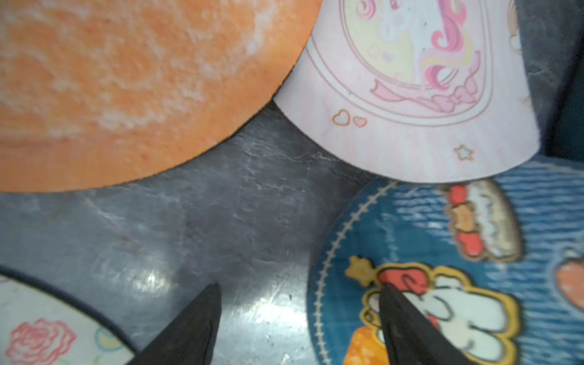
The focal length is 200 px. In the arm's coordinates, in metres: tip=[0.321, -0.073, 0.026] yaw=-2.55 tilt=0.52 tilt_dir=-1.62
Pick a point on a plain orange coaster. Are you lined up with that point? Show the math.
Plain orange coaster: pixel (126, 79)
Where the gripper would land: (285, 280)
Gap right in the image ≈ -0.064 m
Gap up in the image ≈ 0.086 m
Image right, in the arm's axes = (cos(yaw), sin(yaw)) = (cos(-2.55), sin(-2.55)) = (-0.830, -0.558)
Image up, in the arm's axes = (-sin(yaw), cos(yaw)) = (0.558, -0.830)
Move = gap right × image right + gap up × image up = -0.064 × (-0.830, -0.558) + 0.086 × (0.558, -0.830) = (0.101, -0.036) m
New position = tip + move = (0.321, -0.073) + (0.101, -0.036) = (0.422, -0.109) m
Distance to move = √(0.101² + (-0.036)²) = 0.107 m
Lined up (within 0.02 m)? 0.107 ≥ 0.02, so no
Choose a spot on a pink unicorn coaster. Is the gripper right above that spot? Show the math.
Pink unicorn coaster: pixel (411, 79)
Where the gripper would land: (285, 280)
Gap right in the image ≈ 0.071 m
Gap up in the image ≈ 0.102 m
Image right, in the arm's axes = (cos(yaw), sin(yaw)) = (cos(-2.55), sin(-2.55)) = (-0.830, -0.558)
Image up, in the arm's axes = (-sin(yaw), cos(yaw)) = (0.558, -0.830)
Move = gap right × image right + gap up × image up = 0.071 × (-0.830, -0.558) + 0.102 × (0.558, -0.830) = (-0.002, -0.124) m
New position = tip + move = (0.321, -0.073) + (-0.002, -0.124) = (0.319, -0.197) m
Distance to move = √((-0.002)² + (-0.124)²) = 0.124 m
Lined up (within 0.02 m)? 0.124 ≥ 0.02, so no
